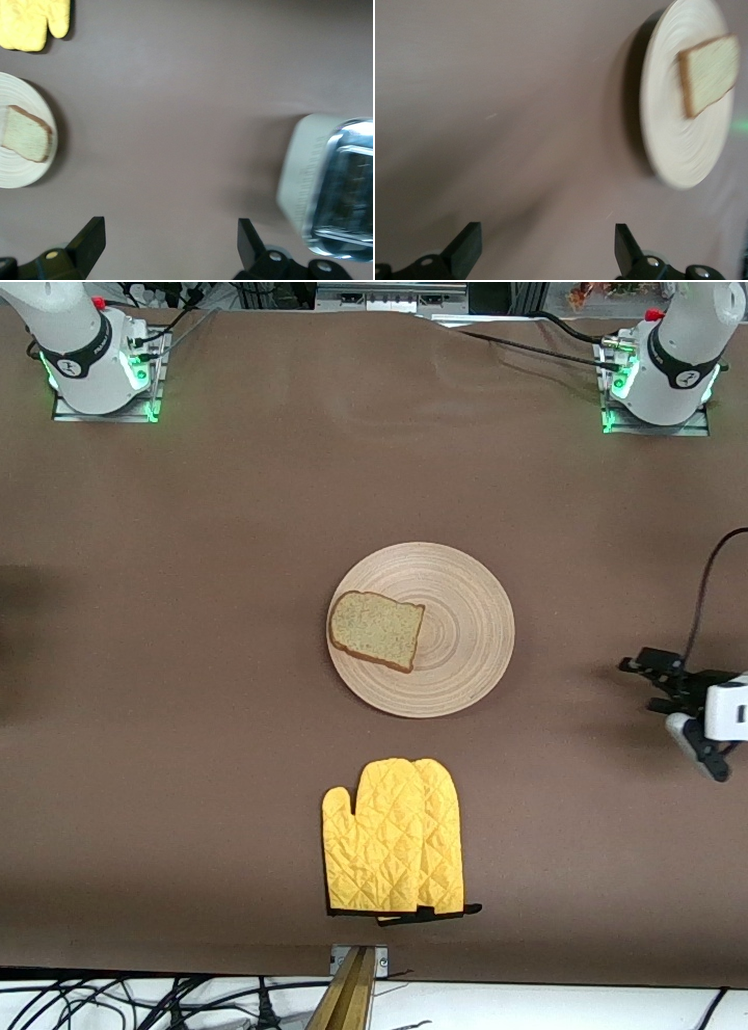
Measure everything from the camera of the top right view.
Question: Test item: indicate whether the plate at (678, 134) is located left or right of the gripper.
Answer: right

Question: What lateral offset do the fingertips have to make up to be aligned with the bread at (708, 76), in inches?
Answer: 9.8 inches to the right

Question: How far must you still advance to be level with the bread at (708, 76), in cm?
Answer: roughly 22.1 centimeters

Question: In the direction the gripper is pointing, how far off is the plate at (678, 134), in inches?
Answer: roughly 8.0 inches

